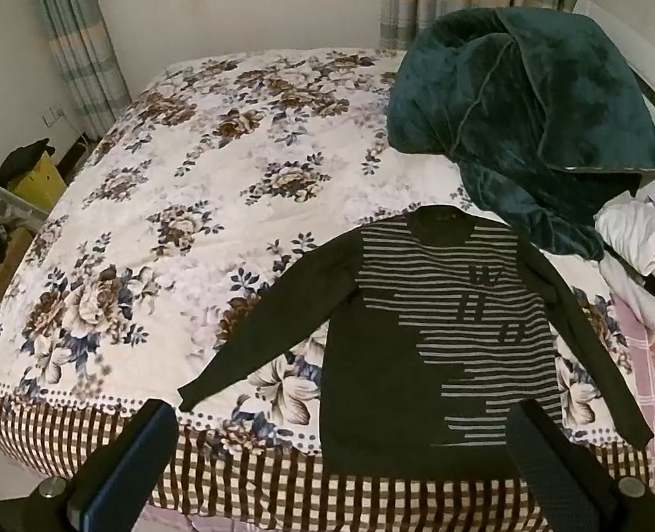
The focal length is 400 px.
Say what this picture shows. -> A dark long-sleeved sweater with light stripes is laid out on a bed with a floral cover, with two gripper jaws in the foreground.
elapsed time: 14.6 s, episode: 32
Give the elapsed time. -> 14.6 s
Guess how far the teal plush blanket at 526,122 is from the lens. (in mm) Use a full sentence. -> Seen from the camera, the teal plush blanket at 526,122 lies at a depth of 952 millimeters.
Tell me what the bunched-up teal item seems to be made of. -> Soft, plush fabric
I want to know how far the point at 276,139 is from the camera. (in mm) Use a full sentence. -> From the lens, the point at 276,139 is about 1180 millimeters away.
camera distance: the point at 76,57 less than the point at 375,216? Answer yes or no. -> No
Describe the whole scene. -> A bed with a floral cover and a brown checked border fills most of the view, and a dark striped sweater lies spread out near its front edge. A bunched-up teal blanket sits at the upper right, with some white fabric beside it. Pale walls and plaid curtains are visible behind the bed, and two dark gripper jaws reach in from the bottom.
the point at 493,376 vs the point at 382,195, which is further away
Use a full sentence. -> Between the point at 382,195 and the point at 493,376, the one that lies farther from the camera is the point at 382,195.
